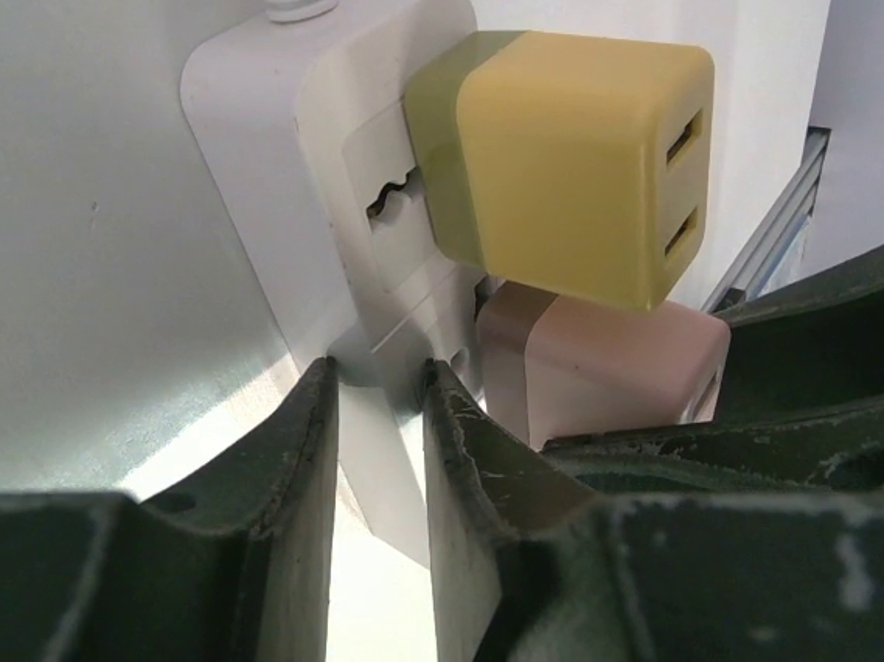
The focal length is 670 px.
If the wrist camera were aimed at the yellow plug, which way should it pan to aim at the white power strip, right or left?
a) right b) left
b
With x counting up from the image's left edge, would assigning the white power strip's x to the yellow plug by mistake give an x that is too small or too large?
a) too large b) too small
b
